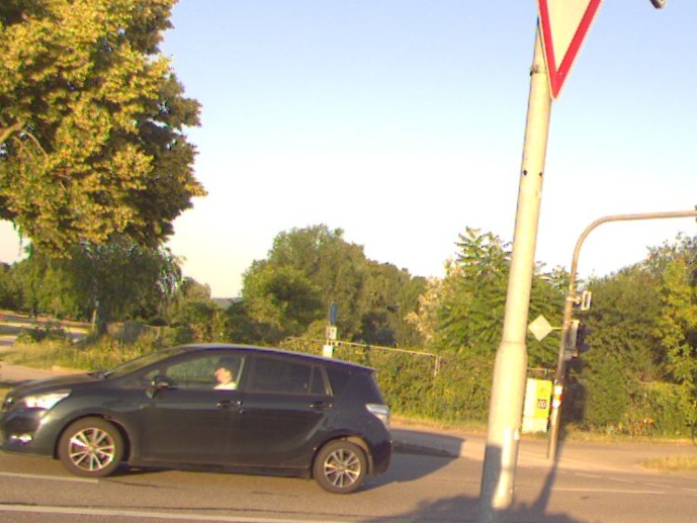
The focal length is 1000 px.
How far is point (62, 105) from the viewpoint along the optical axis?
68.1 ft

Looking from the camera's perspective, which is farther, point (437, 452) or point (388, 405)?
point (437, 452)

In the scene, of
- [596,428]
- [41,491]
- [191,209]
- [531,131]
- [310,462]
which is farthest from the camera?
[596,428]

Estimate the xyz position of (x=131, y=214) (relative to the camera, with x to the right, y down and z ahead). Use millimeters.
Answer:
(-4187, -820, 21347)

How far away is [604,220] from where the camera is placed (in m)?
21.5

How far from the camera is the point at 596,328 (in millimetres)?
31448

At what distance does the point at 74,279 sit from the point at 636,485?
39.7 meters

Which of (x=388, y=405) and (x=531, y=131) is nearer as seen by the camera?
(x=531, y=131)

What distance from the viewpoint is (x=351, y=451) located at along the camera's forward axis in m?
12.1

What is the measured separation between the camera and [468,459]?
793 inches

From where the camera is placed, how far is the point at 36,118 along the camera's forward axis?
2127 centimetres

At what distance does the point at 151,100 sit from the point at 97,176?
1.88 meters

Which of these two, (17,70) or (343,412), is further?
(17,70)

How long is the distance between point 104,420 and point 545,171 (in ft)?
24.9

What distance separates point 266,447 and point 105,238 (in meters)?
10.2

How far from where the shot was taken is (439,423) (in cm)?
2669

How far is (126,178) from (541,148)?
16920 mm

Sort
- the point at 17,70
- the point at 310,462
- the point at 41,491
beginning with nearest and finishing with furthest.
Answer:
1. the point at 41,491
2. the point at 310,462
3. the point at 17,70

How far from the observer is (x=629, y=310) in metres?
31.6

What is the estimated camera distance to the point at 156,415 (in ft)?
37.5

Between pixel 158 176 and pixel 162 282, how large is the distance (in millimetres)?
30603

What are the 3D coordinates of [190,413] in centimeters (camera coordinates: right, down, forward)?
(-172, 164, 1157)

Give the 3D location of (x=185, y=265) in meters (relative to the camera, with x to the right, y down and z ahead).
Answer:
(-8.01, 0.32, 53.66)
